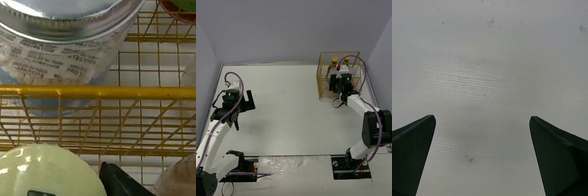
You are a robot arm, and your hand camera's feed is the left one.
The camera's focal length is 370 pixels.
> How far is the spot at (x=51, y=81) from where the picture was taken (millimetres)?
Maybe 135 mm.
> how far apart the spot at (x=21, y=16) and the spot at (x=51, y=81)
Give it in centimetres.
That's roughly 4.0 cm.
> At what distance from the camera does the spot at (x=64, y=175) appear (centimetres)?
Its depth is about 10.7 cm.
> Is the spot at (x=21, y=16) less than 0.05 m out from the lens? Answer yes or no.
no
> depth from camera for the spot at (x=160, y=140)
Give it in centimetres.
The depth is 25.7 cm.
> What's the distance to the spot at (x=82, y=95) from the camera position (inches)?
Maybe 4.7 in.
